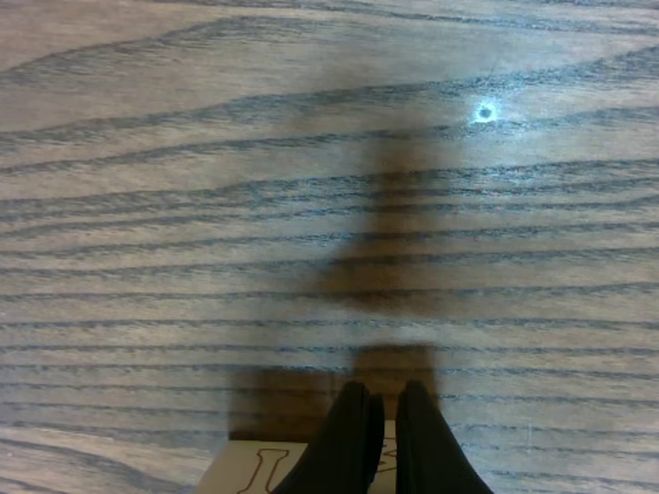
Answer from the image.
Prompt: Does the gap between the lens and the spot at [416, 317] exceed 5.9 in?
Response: nope

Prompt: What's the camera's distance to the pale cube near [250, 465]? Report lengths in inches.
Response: 4.6 in

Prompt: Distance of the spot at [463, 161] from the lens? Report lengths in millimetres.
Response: 107 mm

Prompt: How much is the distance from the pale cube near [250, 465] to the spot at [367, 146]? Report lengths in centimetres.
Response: 8.7 cm

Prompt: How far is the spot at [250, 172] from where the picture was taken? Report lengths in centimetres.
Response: 11.6 cm

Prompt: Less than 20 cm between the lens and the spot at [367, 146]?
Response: yep

